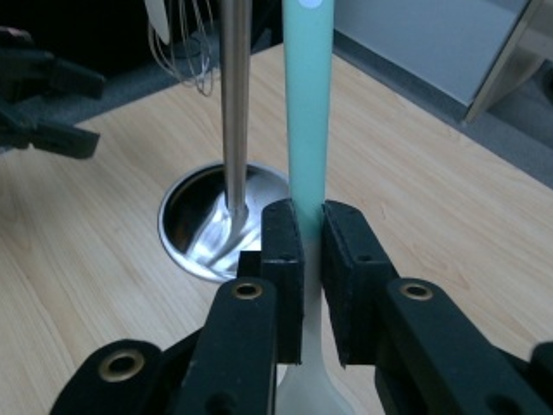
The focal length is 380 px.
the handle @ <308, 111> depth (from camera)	8.9 centimetres
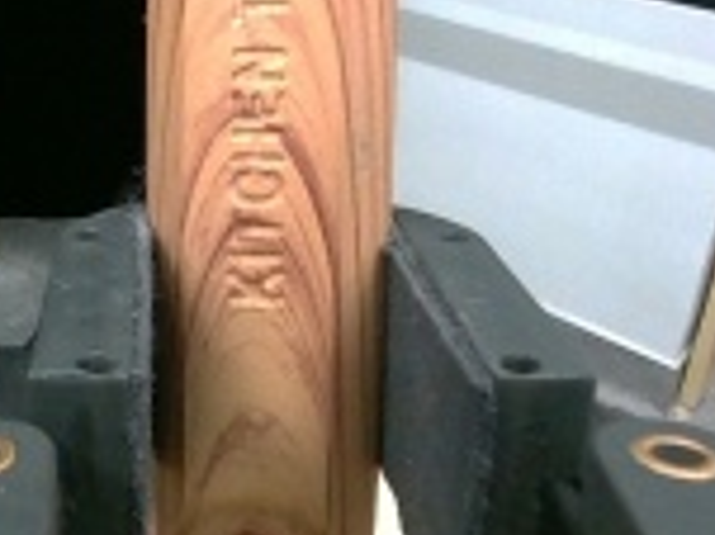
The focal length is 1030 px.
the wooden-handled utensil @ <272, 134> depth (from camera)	9.3 centimetres
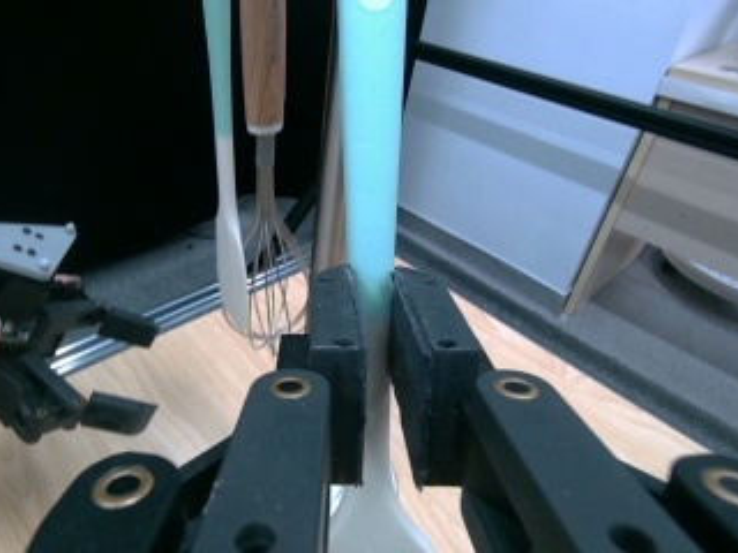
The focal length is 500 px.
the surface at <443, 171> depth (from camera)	168.9 centimetres
